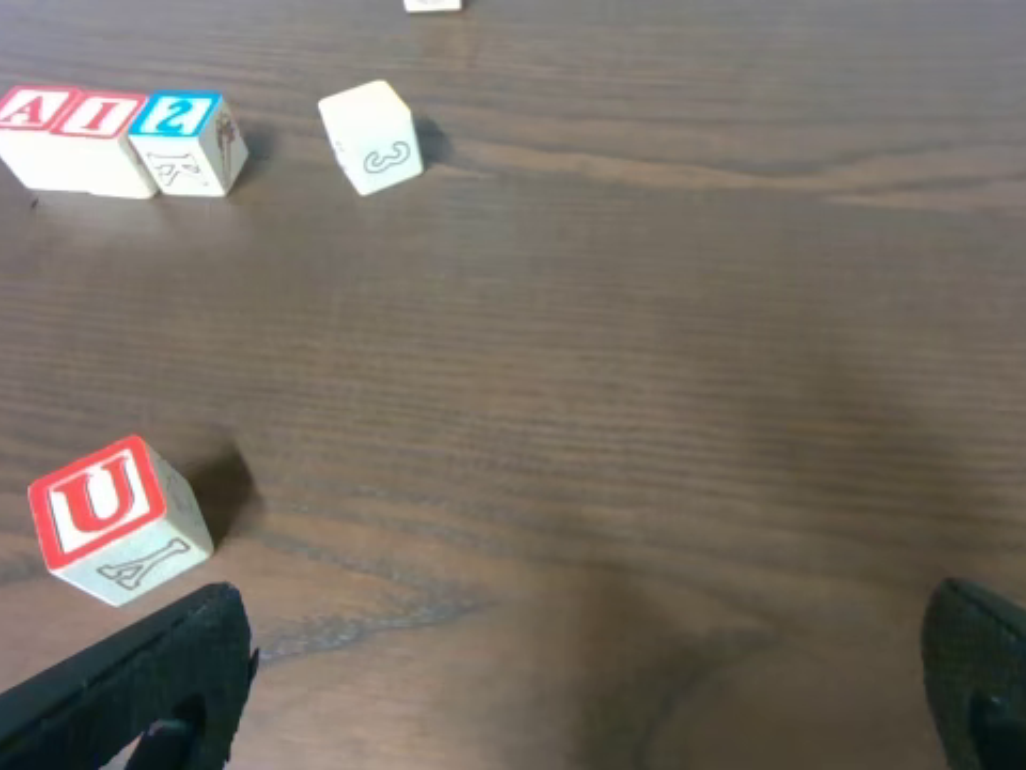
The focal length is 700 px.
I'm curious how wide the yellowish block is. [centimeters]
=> 3.3 centimetres.
